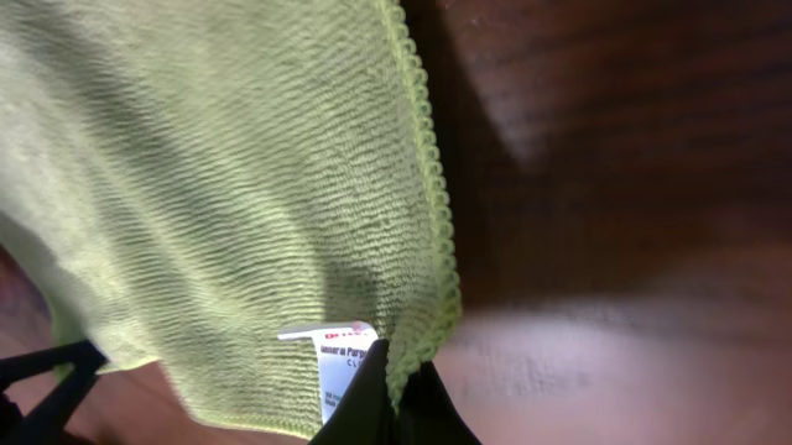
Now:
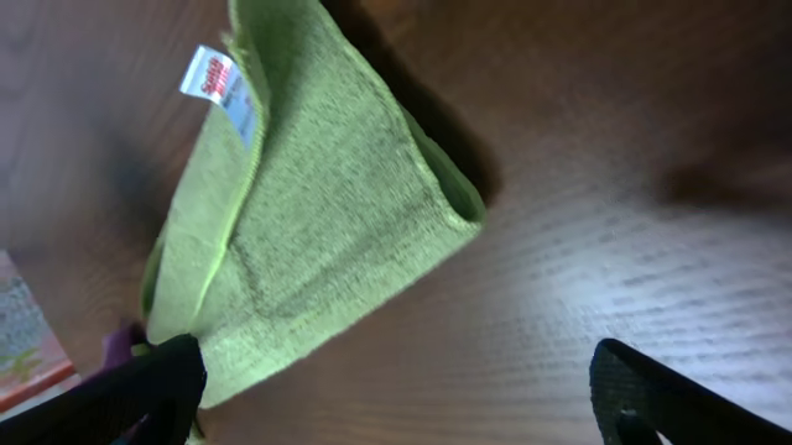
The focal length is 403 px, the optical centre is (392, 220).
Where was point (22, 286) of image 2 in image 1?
out of view
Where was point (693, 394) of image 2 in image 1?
on the gripper
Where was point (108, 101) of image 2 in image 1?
out of view
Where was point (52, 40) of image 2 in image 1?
out of view
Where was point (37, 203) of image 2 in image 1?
out of view
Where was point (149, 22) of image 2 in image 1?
out of view
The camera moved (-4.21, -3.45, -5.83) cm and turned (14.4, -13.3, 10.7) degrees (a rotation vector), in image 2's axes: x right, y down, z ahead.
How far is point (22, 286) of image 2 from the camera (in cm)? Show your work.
Match in image 1: out of view, so can't triangulate
Depth by eye ~ 93.9 cm
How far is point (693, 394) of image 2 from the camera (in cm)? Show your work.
Match in image 1: it moves with the camera, so can't triangulate
Depth by eye ~ 6.6 cm
